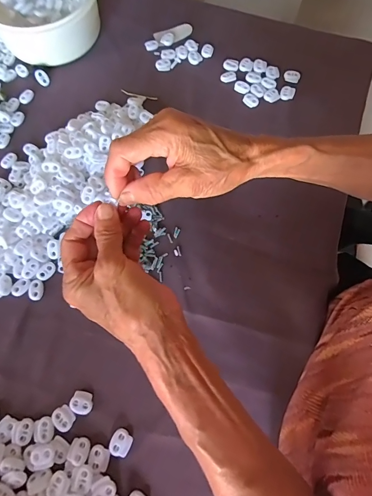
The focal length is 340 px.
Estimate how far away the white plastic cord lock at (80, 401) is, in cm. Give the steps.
Opposite edges: (80, 390), (80, 415)
Actual span ≈ 2.6 cm
Apparent span = 415 − 390 = 25 px
Distance from the camera = focal length × actual span / apparent span = 340 × 2.6 / 25 = 35.4 cm
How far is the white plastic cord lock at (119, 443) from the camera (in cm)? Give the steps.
Opposite edges: (126, 429), (114, 457)
Actual span ≈ 2.9 cm
Apparent span = √((126 − 114)² + (457 − 429)²) = 30 px
Distance from the camera = focal length × actual span / apparent span = 340 × 2.9 / 30 = 32.9 cm
